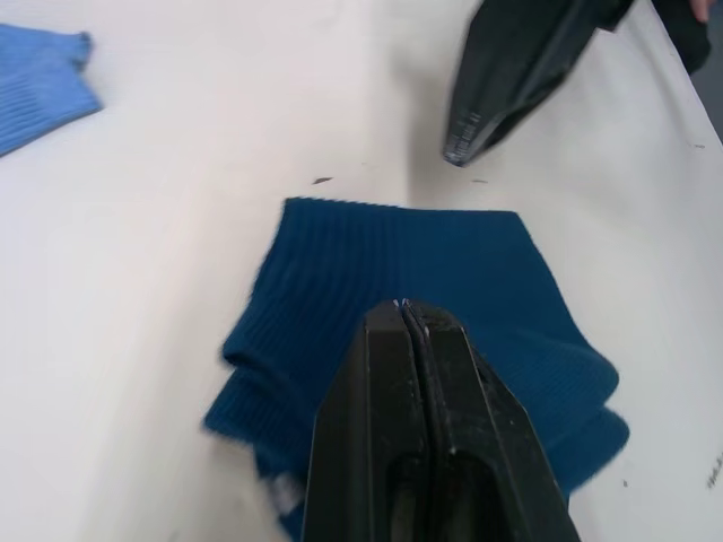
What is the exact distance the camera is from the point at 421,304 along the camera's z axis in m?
0.087

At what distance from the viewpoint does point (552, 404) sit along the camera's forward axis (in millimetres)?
106

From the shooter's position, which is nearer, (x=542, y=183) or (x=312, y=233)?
(x=312, y=233)

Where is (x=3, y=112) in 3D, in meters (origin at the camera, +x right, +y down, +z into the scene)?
(-0.151, -0.066, 0.184)

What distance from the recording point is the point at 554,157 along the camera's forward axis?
0.585 feet

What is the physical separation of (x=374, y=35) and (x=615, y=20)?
0.406 ft

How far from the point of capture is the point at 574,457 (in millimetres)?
106

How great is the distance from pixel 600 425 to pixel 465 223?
68 millimetres

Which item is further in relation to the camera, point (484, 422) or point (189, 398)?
point (189, 398)

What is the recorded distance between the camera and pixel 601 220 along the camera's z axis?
0.531 feet

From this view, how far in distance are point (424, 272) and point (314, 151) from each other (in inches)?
3.09

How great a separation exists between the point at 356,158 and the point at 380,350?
0.391 feet

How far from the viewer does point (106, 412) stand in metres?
0.121

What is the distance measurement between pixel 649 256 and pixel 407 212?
0.087 meters

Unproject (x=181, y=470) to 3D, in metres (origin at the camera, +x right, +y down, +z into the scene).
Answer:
(-0.047, 0.051, 0.113)

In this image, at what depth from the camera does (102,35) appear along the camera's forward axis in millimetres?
225

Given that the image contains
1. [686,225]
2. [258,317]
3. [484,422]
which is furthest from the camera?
[686,225]

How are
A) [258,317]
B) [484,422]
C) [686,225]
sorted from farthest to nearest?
[686,225] → [258,317] → [484,422]

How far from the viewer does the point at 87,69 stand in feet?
0.685

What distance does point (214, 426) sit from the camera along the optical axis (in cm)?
11.3

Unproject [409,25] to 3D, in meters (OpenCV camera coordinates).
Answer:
(0.024, -0.127, 0.229)

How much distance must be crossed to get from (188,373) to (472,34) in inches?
5.02

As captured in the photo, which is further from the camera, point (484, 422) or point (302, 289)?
point (302, 289)
